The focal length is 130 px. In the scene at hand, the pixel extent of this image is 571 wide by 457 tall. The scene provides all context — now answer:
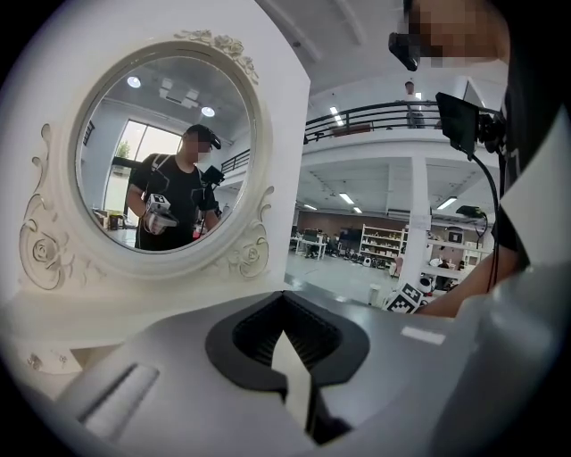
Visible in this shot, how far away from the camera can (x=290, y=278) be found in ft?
10.172

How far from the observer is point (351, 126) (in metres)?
2.311

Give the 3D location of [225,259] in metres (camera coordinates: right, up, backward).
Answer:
(-0.156, -0.090, -0.346)

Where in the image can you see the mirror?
[166,153]

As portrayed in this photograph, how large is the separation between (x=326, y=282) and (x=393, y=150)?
3.103 metres

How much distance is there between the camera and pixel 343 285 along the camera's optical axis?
3092 mm

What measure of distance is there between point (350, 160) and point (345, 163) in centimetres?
22.0

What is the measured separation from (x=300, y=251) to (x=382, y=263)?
352.2 centimetres

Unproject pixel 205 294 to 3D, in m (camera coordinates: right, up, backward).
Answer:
(-0.202, -0.181, -0.304)

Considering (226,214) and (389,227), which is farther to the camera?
(389,227)

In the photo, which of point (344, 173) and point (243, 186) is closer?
point (243, 186)

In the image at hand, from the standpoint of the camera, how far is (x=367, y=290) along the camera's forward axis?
9.417ft

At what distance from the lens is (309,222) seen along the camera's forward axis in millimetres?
5484

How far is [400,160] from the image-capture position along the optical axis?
1.653m

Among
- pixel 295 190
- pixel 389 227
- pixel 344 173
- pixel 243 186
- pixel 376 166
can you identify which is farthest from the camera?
pixel 389 227

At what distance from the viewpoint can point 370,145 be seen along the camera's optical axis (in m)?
1.876

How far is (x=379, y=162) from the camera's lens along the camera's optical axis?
77.49 inches

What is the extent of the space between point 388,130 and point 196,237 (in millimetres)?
2873
